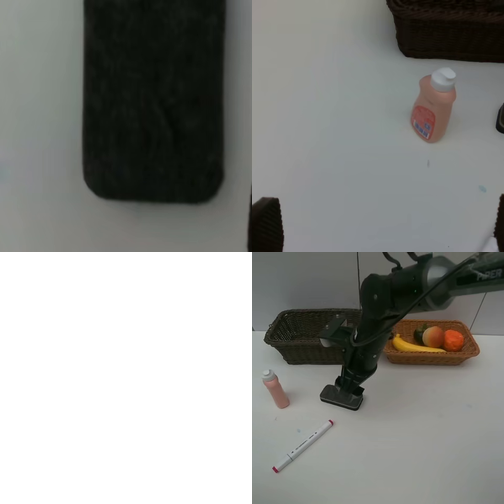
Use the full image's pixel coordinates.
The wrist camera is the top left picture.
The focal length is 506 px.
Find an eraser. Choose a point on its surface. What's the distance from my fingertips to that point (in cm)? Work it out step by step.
Where the fingertips would meet: at (99, 205), depth ≈ 12.0 cm
Eraser: at (155, 41), depth ≈ 18.3 cm
Ahead = object depth - fingertip depth = 18.3 - 12.0 = 6.3 cm
Right of the fingertips ≈ 2.3 cm
Down from the fingertips ≈ -4.3 cm
Total distance = √(ahead² + right² + down²) = √(6.3² + 2.3² + (-4.3)²) = 8.0 cm
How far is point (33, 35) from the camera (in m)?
0.193
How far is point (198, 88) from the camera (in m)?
0.183
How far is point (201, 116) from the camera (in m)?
0.184
